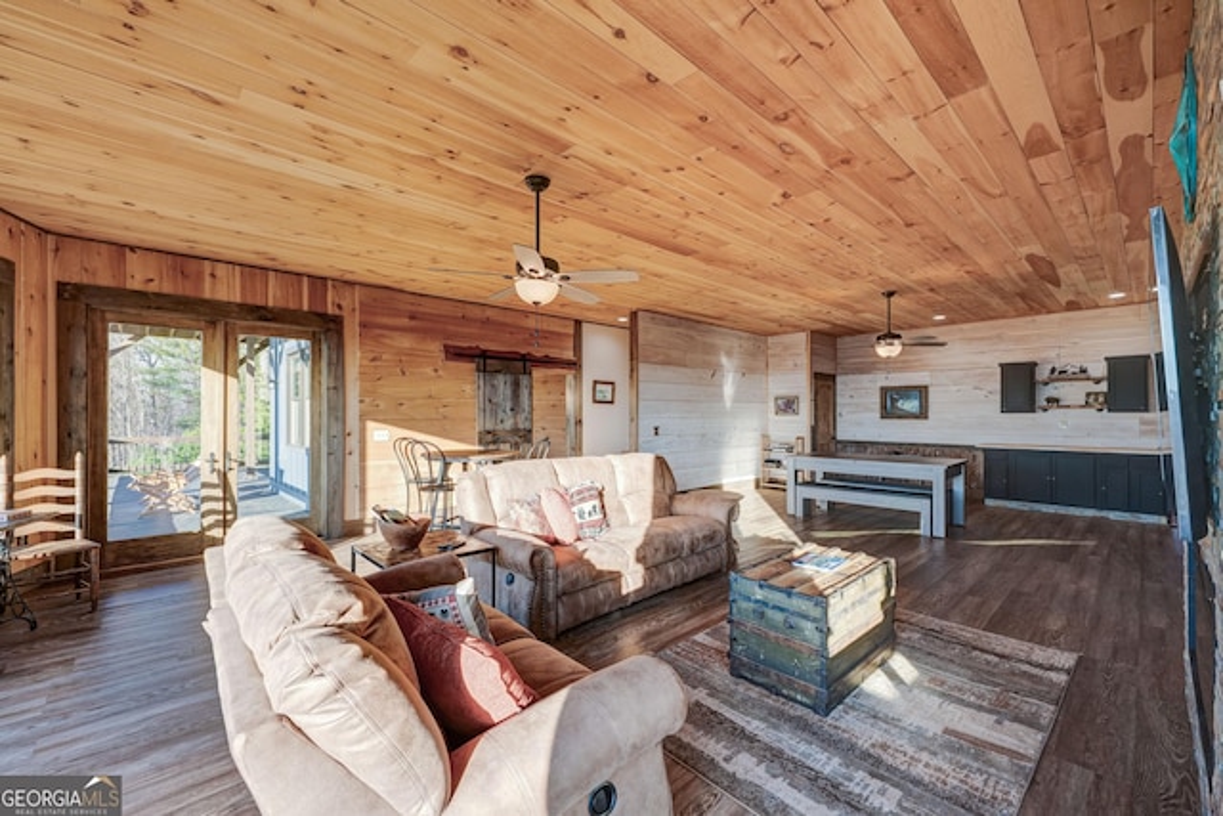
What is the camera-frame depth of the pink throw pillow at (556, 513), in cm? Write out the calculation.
Edge pixels: (548, 487), (571, 545)
Physical size across the view ≈ 41.6 cm
Size in the image = √((571 − 548)² + (545 − 487)²) = 62 px
Focal length ≈ 530 px
Depth = focal length × physical size ÷ size in the image = 530 × 41.6 ÷ 62 = 355.6 cm
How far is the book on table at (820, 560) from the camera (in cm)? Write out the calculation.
Edge pixels: (792, 560), (849, 559)
Physical size across the view ≈ 31.2 cm
Size in the image = √((849 − 792)² + (560 − 559)²) = 57 px
Depth = focal length × physical size ÷ size in the image = 530 × 31.2 ÷ 57 = 290.1 cm
